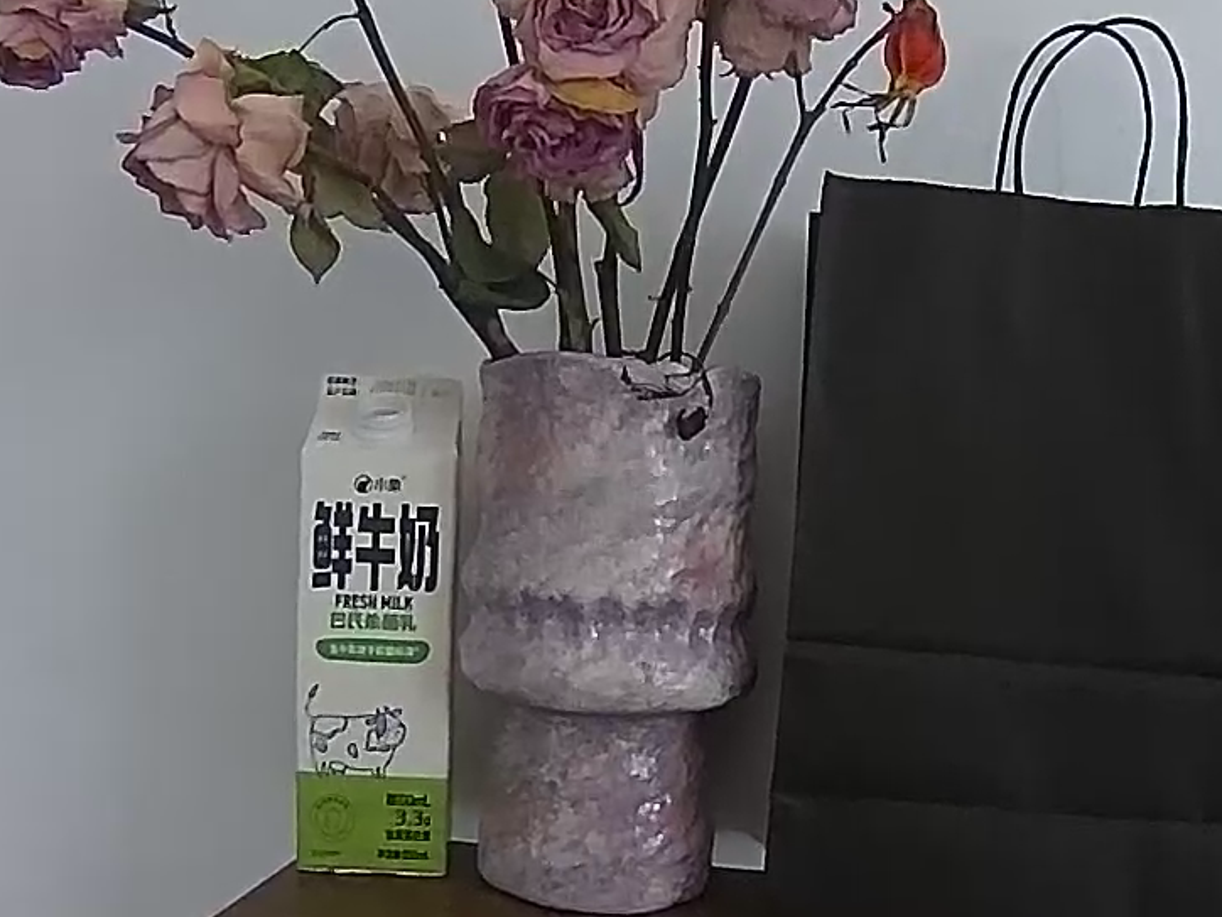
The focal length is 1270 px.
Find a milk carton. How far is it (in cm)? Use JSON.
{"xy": [378, 463], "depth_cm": 55.8}
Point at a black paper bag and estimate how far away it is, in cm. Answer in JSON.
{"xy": [1091, 439], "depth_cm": 49.5}
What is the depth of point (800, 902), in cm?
52.1
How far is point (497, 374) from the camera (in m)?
0.531
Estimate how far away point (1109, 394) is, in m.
0.493
